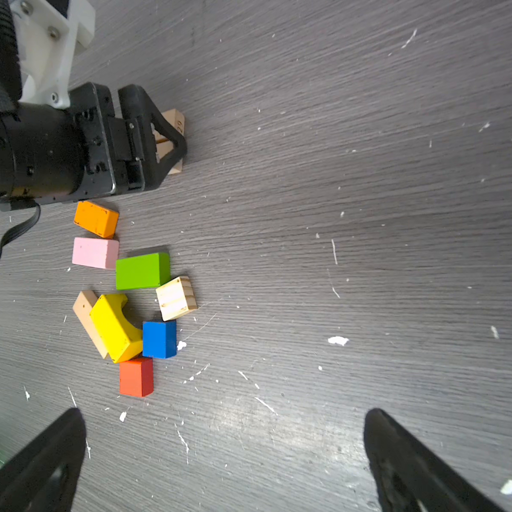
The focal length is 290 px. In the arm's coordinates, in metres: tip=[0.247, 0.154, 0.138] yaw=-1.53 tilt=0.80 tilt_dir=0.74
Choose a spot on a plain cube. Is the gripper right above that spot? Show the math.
Plain cube: at (157, 331)
Where the gripper would land: (324, 353)
Offset right in the picture: about -0.140 m
Offset up in the picture: about 0.008 m
Picture right, in the arm's axes = (cos(yaw), sin(yaw)) = (cos(-1.53), sin(-1.53)) = (0.041, -0.999)
Picture up, in the arm's axes = (-sin(yaw), cos(yaw)) = (0.999, 0.041)
Move = offset right * picture right + offset up * picture up = -0.140 * (0.041, -0.999) + 0.008 * (0.999, 0.041) = (0.002, 0.140) m
Goal = tip + move = (0.247, 0.154) + (0.002, 0.140) = (0.249, 0.294) m
Length of the move = sqrt(0.002^2 + 0.140^2) = 0.140 m
Lined up (within 0.02 m)? 0.140 >= 0.02, so no
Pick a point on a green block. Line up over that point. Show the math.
Green block: at (140, 271)
Where the gripper would land: (324, 353)
Offset right in the picture: about -0.164 m
Offset up in the picture: about 0.060 m
Picture right, in the arm's axes = (cos(yaw), sin(yaw)) = (cos(-1.53), sin(-1.53)) = (0.041, -0.999)
Picture up, in the arm's axes = (-sin(yaw), cos(yaw)) = (0.999, 0.041)
Move = offset right * picture right + offset up * picture up = -0.164 * (0.041, -0.999) + 0.060 * (0.999, 0.041) = (0.053, 0.166) m
Goal = tip + move = (0.247, 0.154) + (0.053, 0.166) = (0.300, 0.320) m
Length of the move = sqrt(0.053^2 + 0.166^2) = 0.174 m
Lined up before moving (within 0.02 m)? 0.174 >= 0.02, so no
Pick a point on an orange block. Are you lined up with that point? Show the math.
Orange block: at (94, 217)
Where the gripper would land: (324, 353)
Offset right in the picture: about -0.235 m
Offset up in the picture: about 0.117 m
Picture right, in the arm's axes = (cos(yaw), sin(yaw)) = (cos(-1.53), sin(-1.53)) = (0.041, -0.999)
Picture up, in the arm's axes = (-sin(yaw), cos(yaw)) = (0.999, 0.041)
Move = offset right * picture right + offset up * picture up = -0.235 * (0.041, -0.999) + 0.117 * (0.999, 0.041) = (0.107, 0.240) m
Goal = tip + move = (0.247, 0.154) + (0.107, 0.240) = (0.354, 0.394) m
Length of the move = sqrt(0.107^2 + 0.240^2) = 0.263 m
Lined up (within 0.02 m)? 0.263 >= 0.02, so no
